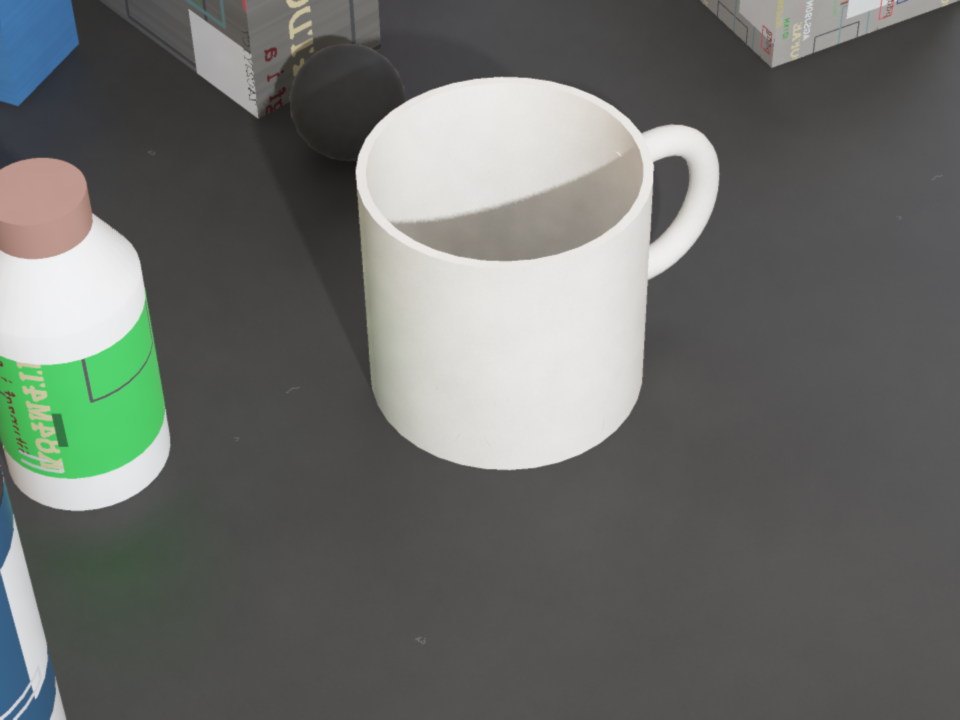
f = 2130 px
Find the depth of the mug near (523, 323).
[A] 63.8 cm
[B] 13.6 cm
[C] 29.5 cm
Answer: A
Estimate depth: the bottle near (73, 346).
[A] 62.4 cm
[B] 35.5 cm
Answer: A
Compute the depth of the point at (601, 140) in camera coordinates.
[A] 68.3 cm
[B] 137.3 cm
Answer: A
